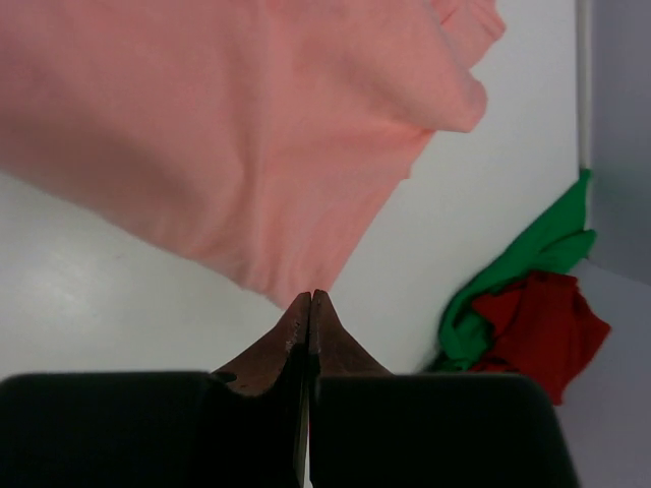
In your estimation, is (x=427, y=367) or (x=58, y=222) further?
(x=427, y=367)

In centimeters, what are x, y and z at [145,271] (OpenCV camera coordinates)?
(-10.5, 1.4, 23.3)

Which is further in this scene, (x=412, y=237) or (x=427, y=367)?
(x=427, y=367)

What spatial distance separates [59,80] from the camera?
5.96 inches

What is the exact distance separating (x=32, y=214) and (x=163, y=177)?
0.221 ft

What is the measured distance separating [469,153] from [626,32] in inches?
7.39

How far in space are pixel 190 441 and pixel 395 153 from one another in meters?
0.242

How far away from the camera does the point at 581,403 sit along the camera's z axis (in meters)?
0.509

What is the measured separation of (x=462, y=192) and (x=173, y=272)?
0.262 metres

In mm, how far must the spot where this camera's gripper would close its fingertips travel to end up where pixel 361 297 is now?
204

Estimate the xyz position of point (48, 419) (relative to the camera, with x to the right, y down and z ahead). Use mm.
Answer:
(-22, 14, 32)

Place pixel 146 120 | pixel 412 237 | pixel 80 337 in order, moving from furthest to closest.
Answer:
1. pixel 412 237
2. pixel 80 337
3. pixel 146 120

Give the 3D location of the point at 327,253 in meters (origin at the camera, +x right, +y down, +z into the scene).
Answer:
(0.000, 0.004, 0.264)

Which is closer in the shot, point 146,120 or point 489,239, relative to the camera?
point 146,120

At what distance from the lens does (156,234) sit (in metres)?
0.197

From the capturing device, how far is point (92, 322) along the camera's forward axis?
0.226 metres

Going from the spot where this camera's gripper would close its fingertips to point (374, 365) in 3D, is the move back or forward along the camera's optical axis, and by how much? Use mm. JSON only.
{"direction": "back", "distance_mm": 68}

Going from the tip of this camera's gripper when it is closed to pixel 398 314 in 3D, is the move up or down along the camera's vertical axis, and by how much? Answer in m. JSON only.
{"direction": "down", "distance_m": 0.046}

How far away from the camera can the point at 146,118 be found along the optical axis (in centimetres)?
17.4

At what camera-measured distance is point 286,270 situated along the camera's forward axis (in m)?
0.249

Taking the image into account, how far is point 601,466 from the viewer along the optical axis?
0.462m

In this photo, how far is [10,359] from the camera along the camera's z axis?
21.0 cm

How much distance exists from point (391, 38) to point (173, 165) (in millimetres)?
126

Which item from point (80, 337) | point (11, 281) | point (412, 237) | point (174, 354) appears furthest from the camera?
point (412, 237)

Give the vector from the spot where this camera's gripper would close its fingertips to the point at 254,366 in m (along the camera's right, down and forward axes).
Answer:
(-0.009, 0.005, -0.069)

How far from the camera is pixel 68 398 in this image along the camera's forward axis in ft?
0.108

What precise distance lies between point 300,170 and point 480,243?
0.267 m
